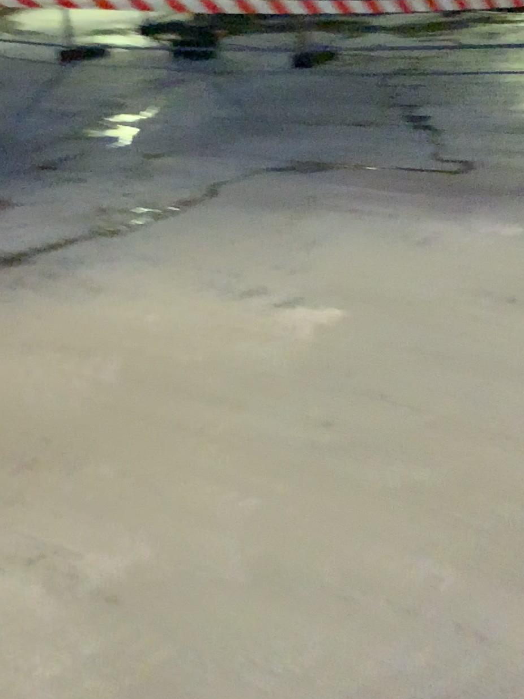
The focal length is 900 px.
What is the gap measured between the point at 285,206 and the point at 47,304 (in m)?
1.60

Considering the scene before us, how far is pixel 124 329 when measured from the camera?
355cm

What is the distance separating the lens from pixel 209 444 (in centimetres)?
272

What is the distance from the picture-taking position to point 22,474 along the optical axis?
105 inches

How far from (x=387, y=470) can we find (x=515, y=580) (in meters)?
0.53

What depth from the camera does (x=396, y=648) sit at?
1.92 m

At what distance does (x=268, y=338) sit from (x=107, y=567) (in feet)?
4.33

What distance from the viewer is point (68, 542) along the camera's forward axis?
92.7 inches

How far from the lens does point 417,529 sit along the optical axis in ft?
7.42

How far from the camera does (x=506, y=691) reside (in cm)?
179

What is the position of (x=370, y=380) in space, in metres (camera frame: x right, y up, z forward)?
(0.36, -0.10, 3.00)

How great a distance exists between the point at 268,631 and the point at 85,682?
389 mm

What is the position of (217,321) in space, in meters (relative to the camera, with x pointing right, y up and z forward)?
(-0.17, 0.11, 3.56)

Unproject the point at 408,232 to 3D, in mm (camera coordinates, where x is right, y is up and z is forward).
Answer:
(717, 572, 4365)

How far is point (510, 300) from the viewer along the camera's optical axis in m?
3.52

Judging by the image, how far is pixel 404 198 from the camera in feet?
16.1
